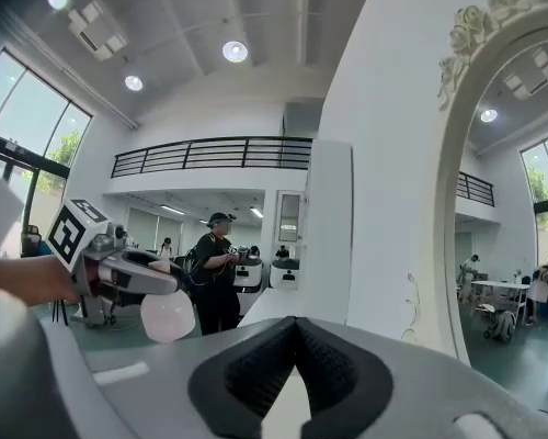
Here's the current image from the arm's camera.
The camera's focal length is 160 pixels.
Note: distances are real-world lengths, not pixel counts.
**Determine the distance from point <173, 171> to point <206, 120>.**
Just about 1.514 m.

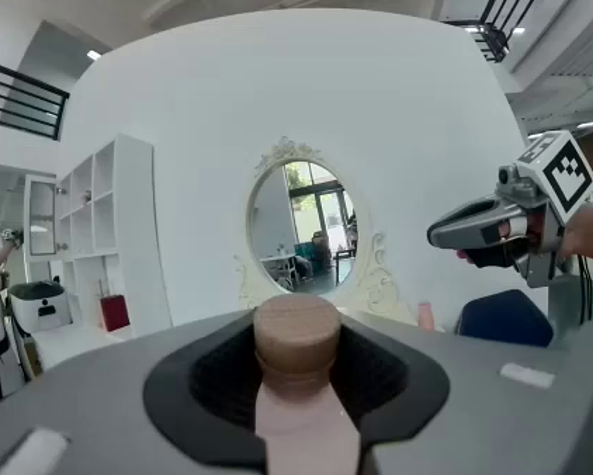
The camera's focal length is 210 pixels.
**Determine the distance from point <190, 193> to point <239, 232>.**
Just about 0.363 m.

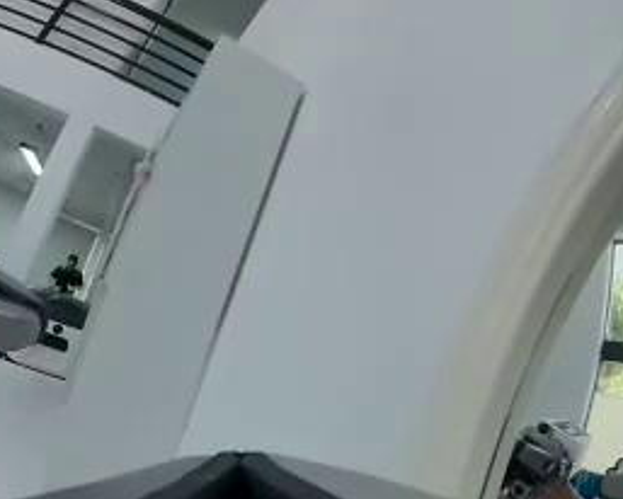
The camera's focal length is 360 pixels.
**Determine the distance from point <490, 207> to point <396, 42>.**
Just about 0.415 m.

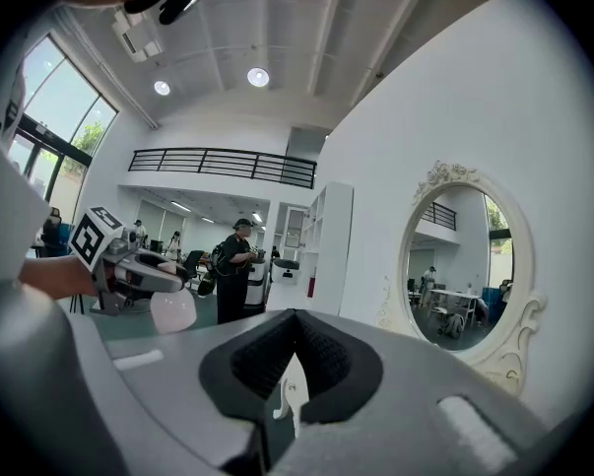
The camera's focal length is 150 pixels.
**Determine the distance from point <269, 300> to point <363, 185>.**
Just about 1.246 m.

